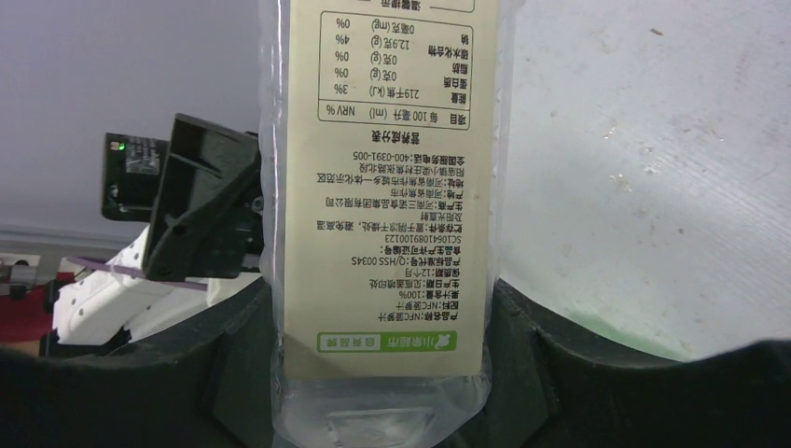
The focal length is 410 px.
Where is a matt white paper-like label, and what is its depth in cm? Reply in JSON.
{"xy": [394, 58], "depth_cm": 9.8}
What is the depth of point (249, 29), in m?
0.577
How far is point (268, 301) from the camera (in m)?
0.108
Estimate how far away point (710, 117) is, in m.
0.330
